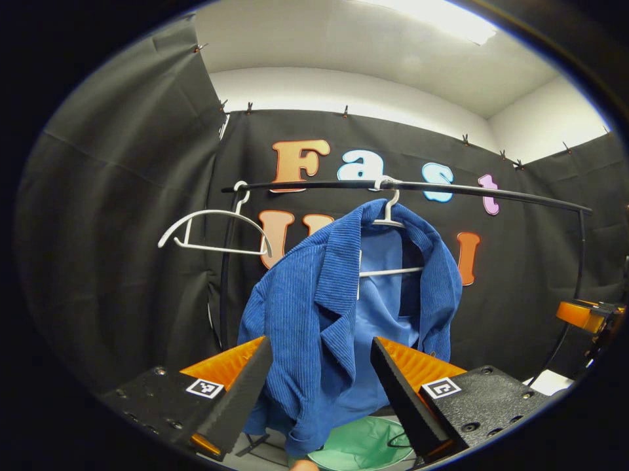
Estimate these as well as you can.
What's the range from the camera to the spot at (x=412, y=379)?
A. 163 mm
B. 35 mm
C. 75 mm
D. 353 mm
C.

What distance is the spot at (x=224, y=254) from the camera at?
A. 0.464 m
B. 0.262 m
A.

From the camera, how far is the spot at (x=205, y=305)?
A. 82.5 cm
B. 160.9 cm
A.

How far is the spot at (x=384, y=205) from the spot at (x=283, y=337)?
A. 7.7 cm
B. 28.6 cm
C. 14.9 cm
B.

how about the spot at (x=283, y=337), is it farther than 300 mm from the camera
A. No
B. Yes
A.

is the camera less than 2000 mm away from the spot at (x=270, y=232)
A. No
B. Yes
B.

